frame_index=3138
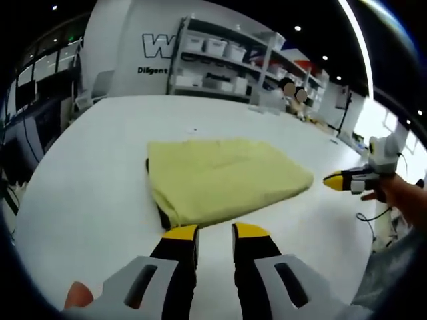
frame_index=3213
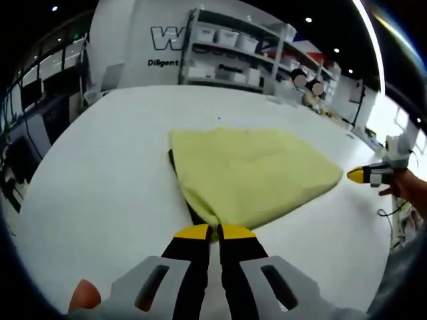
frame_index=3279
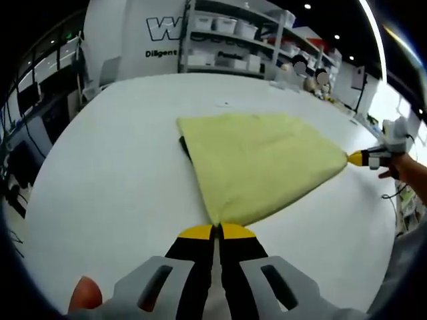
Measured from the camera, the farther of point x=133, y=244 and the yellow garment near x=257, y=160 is the yellow garment near x=257, y=160.
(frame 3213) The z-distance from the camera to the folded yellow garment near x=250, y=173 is 20 centimetres.
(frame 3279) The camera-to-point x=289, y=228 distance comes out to 13 centimetres.
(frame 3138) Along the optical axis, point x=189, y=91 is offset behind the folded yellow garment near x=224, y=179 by 204 centimetres.
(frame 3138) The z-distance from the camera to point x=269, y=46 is 181 centimetres.
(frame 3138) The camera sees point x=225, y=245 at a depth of 15 centimetres.
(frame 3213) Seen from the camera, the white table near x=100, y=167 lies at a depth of 17 centimetres.
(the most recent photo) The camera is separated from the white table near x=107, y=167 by 16 centimetres.
